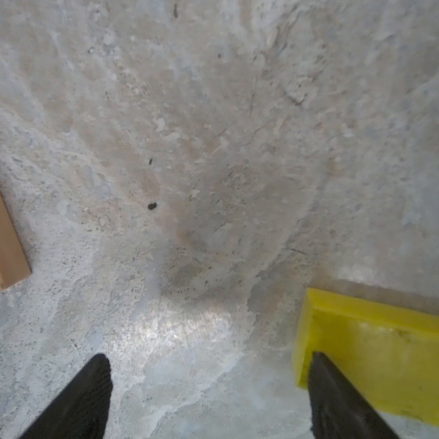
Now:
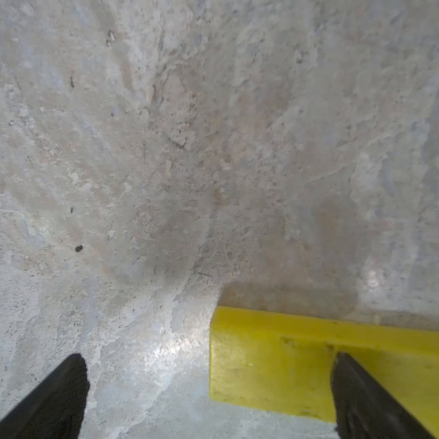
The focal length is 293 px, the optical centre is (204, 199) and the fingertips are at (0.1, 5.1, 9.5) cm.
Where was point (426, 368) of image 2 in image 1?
out of view
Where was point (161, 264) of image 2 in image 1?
[248, 234]
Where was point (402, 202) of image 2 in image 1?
out of view
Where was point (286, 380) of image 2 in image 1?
[390, 375]
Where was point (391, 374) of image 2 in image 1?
out of view
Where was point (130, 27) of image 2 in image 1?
out of view
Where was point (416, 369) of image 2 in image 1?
out of view
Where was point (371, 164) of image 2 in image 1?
out of view
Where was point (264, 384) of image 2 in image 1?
[360, 376]
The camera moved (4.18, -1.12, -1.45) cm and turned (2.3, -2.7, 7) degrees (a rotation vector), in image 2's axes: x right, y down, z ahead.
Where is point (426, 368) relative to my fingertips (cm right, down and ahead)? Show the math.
Same point in image 1: out of view, so can't triangulate
Depth: about 9.1 cm
Right of the camera: about 7.0 cm
Down from the camera: about 4.9 cm
Offset = (right, down, depth) - fingertips = (7.0, 4.9, 9.1) - (0.1, 5.1, 9.5) = (6.9, -0.2, -0.4) cm
If I closed now, would that point be between the fingertips? no
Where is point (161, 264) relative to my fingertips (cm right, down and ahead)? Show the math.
Same point in image 1: (248, 234)
Lens distortion: small
Corrected for the turn = (248, 234) rotated by (-2.3, 2.7, -7) degrees = (267, 240)
Disparity in x = 267 - 161 = 106 px
Pixels from centre = 267 - 204 = 63 px
Depth = (focal length * move right - pixels from centre * move ahead) / disparity = (293 * 4.18 - 63 * (-1.45)) / 106 = (1224.74 - (-91.35)) / 106 = 1316.09 / 106 = 12.4 cm
Right of the camera: about -1.8 cm
Down from the camera: about 2.6 cm
Offset = (right, down, depth) - fingertips = (-1.8, 2.6, 12.4) - (0.1, 5.1, 9.5) = (-1.9, -2.5, 2.9) cm
If I closed now, would that point be between the fingertips? no
